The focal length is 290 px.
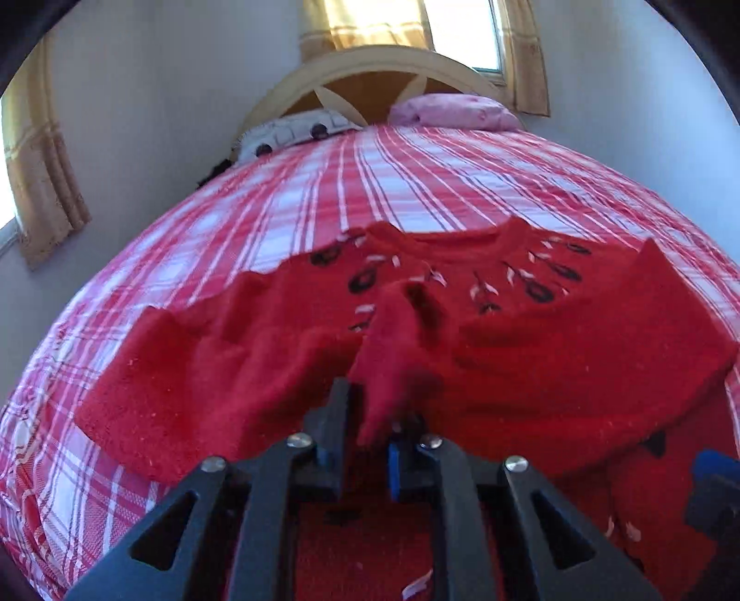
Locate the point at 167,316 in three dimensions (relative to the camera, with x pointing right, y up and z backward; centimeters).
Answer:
(-16.0, -0.1, -19.5)

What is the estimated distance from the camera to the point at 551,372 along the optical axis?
0.401 feet

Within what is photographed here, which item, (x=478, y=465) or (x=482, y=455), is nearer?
(x=478, y=465)

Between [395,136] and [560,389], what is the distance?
3.532 feet

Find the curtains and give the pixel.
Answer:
[42,185]

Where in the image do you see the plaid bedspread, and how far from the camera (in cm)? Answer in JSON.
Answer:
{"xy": [370, 185], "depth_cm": 41.8}

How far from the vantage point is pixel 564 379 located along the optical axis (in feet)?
0.38

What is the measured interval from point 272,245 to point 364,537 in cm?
30.3

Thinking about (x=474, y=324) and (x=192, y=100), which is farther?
(x=192, y=100)

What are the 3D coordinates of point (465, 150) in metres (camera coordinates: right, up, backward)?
(0.266, 0.421, -0.600)

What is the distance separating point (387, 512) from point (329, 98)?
1.84m

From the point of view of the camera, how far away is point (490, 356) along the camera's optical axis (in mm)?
141

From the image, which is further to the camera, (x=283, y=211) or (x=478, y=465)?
(x=283, y=211)

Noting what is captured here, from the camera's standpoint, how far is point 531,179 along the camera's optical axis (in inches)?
15.74

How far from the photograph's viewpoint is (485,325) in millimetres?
157

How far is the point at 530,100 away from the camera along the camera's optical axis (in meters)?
1.14

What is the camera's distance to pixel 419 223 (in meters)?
0.30

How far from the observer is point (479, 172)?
0.44 metres

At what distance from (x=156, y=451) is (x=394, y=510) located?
0.13 m
